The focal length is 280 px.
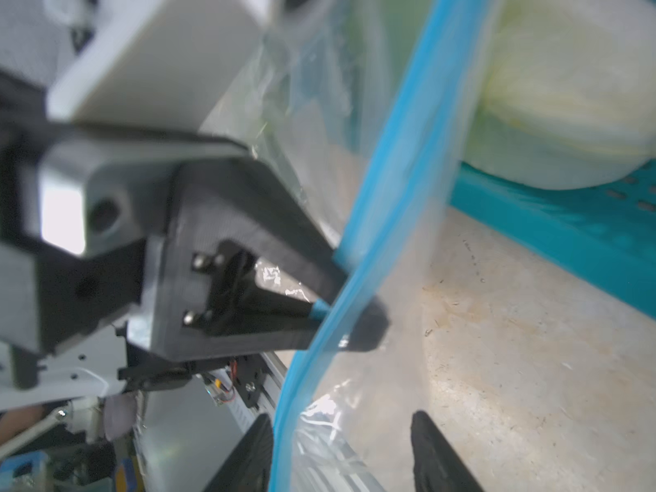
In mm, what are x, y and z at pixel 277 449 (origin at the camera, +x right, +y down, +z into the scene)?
(-20, 75, 107)

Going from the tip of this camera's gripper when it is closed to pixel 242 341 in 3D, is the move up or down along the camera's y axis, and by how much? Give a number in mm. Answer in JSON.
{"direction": "up", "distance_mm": 24}

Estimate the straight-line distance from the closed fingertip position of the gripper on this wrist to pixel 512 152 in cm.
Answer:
14.6

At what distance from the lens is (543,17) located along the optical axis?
0.12m

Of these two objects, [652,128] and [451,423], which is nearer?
[652,128]

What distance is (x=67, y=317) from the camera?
7.1 centimetres

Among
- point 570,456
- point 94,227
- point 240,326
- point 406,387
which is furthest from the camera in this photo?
point 406,387

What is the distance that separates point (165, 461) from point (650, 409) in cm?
78.7

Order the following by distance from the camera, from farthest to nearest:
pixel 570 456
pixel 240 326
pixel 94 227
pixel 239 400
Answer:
pixel 239 400, pixel 570 456, pixel 240 326, pixel 94 227

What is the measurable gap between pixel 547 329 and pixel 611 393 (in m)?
0.04

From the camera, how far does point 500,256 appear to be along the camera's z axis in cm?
19.2

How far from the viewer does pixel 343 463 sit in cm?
27.4

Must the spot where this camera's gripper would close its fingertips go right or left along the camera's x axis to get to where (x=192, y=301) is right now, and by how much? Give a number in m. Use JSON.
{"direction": "left", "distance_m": 0.048}

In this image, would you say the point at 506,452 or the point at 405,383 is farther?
the point at 405,383

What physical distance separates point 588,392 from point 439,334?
94 mm

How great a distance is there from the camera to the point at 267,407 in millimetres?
367

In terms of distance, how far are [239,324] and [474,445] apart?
206 mm

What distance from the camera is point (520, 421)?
6.92 inches

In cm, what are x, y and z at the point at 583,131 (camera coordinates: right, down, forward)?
(11.6, -4.8, 12.0)

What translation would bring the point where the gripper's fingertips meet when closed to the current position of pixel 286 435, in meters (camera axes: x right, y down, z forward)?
(-0.022, 0.015, 0.014)

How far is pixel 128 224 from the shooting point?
2.62 inches

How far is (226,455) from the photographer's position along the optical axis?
42.5 centimetres

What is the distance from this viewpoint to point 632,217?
141 mm

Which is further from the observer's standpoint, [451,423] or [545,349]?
[451,423]

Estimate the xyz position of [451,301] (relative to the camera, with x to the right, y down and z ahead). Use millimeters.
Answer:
(100, 42, 215)

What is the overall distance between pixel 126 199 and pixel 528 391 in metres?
0.23

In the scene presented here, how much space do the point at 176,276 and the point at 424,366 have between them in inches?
8.27
